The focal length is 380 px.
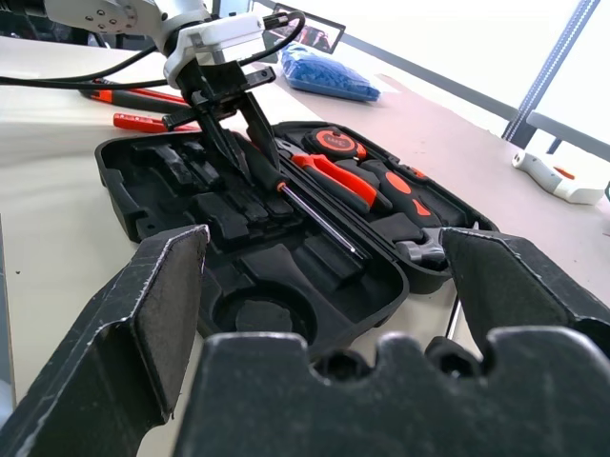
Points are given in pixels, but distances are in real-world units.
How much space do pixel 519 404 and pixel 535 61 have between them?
37.78 inches

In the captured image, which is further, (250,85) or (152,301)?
(250,85)

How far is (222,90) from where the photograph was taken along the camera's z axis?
1.008 feet

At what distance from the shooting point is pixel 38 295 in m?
0.212

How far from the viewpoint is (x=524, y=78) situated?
80.8cm

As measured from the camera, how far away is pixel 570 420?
1.57 inches

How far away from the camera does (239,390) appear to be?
0.146 feet

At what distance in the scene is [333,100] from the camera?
26.33 inches

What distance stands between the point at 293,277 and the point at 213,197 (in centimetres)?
9.5

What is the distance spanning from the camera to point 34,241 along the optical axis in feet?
0.799

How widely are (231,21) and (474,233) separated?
0.828 feet

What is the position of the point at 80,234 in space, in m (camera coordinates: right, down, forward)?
(-0.151, 0.006, 0.258)

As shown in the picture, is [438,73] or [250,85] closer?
[250,85]

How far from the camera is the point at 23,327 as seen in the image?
0.640 ft

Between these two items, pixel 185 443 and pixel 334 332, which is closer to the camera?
pixel 185 443

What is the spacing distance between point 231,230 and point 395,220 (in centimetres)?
14.4

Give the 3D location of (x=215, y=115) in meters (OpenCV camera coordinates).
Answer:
(-0.073, -0.097, 0.327)

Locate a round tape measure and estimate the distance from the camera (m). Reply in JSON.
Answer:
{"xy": [329, 143], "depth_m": 0.419}
